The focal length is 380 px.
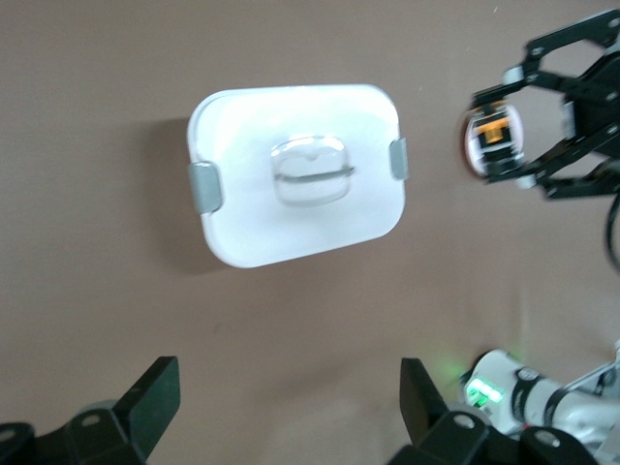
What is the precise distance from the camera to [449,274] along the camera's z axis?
0.895 m

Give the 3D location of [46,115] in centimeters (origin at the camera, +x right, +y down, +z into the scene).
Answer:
(-37.5, -17.0, 52.4)

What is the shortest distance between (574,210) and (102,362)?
1.235 metres

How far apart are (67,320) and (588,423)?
38.08 inches

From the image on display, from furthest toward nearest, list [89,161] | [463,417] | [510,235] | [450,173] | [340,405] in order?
[510,235], [450,173], [340,405], [89,161], [463,417]

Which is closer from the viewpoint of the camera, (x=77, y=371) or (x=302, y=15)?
(x=77, y=371)

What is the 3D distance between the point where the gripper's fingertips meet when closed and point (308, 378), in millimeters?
635

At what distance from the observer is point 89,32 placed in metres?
0.534

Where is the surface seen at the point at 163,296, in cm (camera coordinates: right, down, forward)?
(-24.8, 10.0, 62.0)

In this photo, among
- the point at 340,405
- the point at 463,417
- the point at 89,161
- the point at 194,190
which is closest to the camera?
the point at 463,417

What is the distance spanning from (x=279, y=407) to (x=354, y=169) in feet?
1.600

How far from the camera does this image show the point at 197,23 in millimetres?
594

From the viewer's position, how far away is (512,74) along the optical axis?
338 mm

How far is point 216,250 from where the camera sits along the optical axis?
0.502 m

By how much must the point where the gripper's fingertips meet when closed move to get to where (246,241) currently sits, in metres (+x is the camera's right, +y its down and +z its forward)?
(-0.080, -0.055, 0.348)

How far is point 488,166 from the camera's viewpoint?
13.77 inches

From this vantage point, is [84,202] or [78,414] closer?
[78,414]

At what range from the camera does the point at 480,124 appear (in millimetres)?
342

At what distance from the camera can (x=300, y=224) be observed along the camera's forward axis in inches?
21.47

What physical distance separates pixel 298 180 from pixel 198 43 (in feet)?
0.955

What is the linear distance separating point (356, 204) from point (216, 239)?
221 millimetres

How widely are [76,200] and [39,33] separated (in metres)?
0.229

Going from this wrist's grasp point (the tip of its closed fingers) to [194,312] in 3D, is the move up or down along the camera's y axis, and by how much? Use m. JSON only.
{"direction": "down", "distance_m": 0.068}

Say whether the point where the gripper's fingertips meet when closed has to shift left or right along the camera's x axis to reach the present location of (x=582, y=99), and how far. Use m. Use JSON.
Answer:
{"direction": "right", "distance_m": 0.245}

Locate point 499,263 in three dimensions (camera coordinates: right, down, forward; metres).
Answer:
(0.483, 0.068, 0.968)

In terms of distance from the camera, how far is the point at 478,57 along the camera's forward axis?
0.858m

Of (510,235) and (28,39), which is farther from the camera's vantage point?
(510,235)
